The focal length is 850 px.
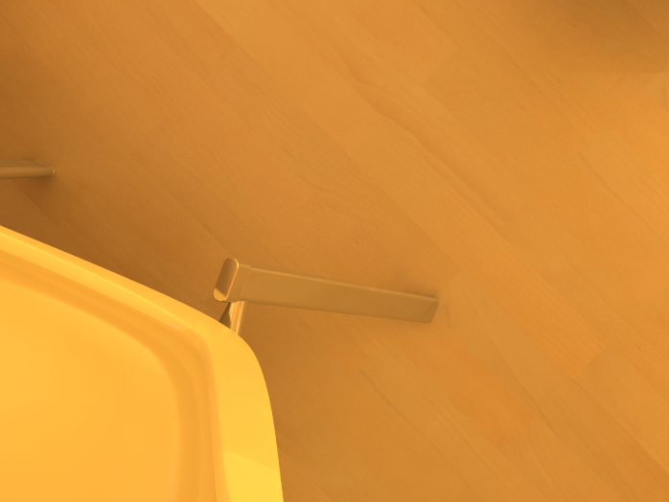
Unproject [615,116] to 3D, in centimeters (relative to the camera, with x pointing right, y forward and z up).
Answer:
(36, 106, 17)

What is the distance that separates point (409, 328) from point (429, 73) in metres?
0.32

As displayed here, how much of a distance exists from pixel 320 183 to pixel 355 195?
0.05 meters

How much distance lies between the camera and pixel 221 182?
108cm

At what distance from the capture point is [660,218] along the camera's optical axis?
107 centimetres

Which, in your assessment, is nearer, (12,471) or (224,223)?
(12,471)

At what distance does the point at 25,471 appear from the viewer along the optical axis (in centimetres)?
68

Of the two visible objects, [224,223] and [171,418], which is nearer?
[171,418]

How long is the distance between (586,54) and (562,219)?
8.4 inches

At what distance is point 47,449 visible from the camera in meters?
0.68

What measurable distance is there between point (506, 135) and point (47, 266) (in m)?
0.63

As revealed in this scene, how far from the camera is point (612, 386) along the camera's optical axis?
3.55ft

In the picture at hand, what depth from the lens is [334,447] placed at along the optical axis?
109cm

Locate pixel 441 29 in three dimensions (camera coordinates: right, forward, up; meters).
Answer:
(0.14, 1.06, 0.28)

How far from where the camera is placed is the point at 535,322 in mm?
1079

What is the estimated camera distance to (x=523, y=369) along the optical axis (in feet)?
3.55

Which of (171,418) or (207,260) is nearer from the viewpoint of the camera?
(171,418)

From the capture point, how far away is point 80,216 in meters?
1.08

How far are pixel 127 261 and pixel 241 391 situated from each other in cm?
58

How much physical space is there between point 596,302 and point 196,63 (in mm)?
592

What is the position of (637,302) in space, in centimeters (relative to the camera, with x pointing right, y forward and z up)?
(38, 108, -6)
